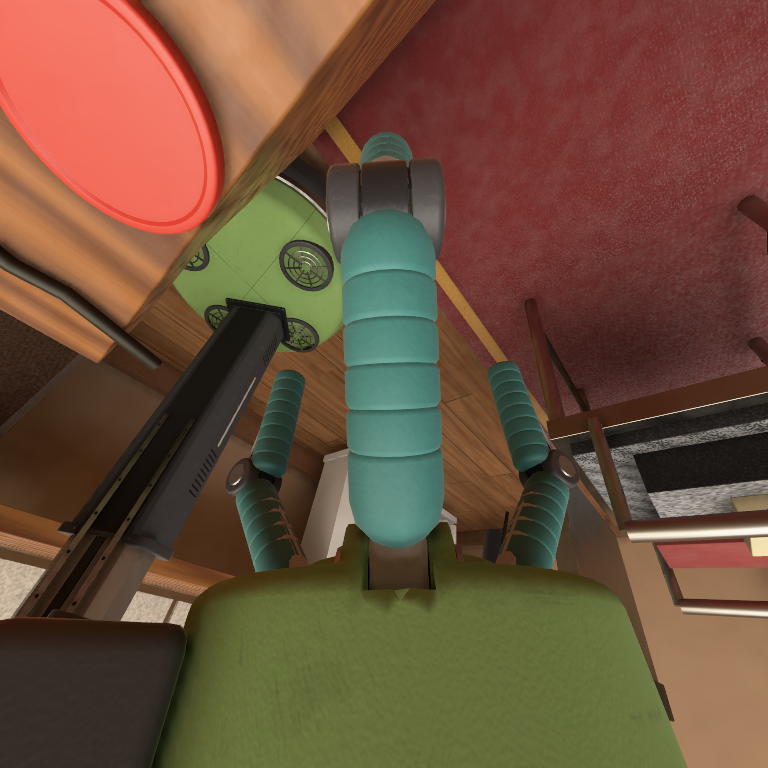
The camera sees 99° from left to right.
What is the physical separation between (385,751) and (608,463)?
0.708 metres

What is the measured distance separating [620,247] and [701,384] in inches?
18.51

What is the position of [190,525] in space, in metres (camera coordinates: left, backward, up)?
(0.922, -1.557, -0.674)

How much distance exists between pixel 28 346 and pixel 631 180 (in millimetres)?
1757

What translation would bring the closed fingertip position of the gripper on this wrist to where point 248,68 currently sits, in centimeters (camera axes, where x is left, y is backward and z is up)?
(6.1, -0.8, 11.1)

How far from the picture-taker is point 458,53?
2.135 ft

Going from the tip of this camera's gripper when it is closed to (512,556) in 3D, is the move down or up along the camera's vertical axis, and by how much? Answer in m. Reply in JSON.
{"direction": "down", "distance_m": 0.070}

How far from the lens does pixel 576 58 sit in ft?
2.073

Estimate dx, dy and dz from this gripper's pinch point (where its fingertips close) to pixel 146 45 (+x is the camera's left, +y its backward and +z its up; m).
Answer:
(0.100, -0.002, 0.114)

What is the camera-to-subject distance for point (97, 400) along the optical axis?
1.441m

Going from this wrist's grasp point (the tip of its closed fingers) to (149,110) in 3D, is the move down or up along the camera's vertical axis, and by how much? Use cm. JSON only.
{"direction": "up", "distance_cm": 10.2}

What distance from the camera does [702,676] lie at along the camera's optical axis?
1629 mm

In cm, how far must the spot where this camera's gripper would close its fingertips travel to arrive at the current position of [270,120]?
11.6

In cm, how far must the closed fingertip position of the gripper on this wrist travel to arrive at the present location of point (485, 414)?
150.6

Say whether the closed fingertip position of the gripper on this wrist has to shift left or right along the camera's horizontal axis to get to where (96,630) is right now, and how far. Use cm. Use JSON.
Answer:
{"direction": "left", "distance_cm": 3.8}

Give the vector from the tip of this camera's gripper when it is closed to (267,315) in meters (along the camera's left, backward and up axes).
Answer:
(0.332, -0.789, 0.170)

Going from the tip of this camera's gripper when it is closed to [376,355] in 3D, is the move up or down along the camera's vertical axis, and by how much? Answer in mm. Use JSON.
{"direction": "down", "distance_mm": 19}

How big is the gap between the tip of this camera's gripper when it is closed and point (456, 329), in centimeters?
108.0

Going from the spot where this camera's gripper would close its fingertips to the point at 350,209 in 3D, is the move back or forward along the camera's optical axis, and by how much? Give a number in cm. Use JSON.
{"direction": "back", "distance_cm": 8.7}

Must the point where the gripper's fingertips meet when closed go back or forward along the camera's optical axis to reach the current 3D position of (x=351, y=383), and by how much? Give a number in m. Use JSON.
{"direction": "back", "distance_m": 0.087}
